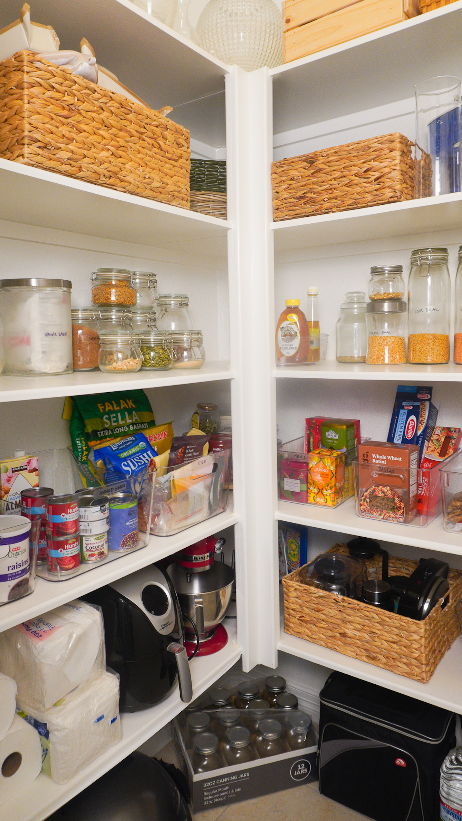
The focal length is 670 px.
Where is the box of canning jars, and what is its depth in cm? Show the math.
Pixel: (244, 746)
Edge pixels: (178, 756), (316, 736)
Apparent size = √((316 − 178)² + (756 − 736)²) = 139 px
Real size ≈ 39.0 cm
Depth = focal length × real size / apparent size = 670 × 39.0 / 139 = 188.0 cm
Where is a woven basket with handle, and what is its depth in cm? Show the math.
Pixel: (344, 177)
Edge pixels: (273, 194), (413, 163)
Apparent size = √((413 − 273)² + (194 − 163)²) = 143 px
Real size ≈ 34.1 cm
Depth = focal length × real size / apparent size = 670 × 34.1 / 143 = 159.8 cm
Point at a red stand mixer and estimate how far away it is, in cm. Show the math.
Pixel: (203, 594)
Edge pixels: (201, 540), (205, 655)
Apparent size = √((205 − 201)² + (655 − 540)²) = 115 px
Real size ≈ 31.0 cm
Depth = focal length × real size / apparent size = 670 × 31.0 / 115 = 180.6 cm
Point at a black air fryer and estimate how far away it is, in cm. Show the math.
Pixel: (144, 637)
Edge pixels: (133, 573), (156, 703)
Apparent size = √((156 − 133)² + (703 − 573)²) = 132 px
Real size ≈ 30.2 cm
Depth = focal length × real size / apparent size = 670 × 30.2 / 132 = 153.3 cm
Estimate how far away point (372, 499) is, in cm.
170.6
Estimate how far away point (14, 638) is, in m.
1.380
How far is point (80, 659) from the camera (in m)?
1.385
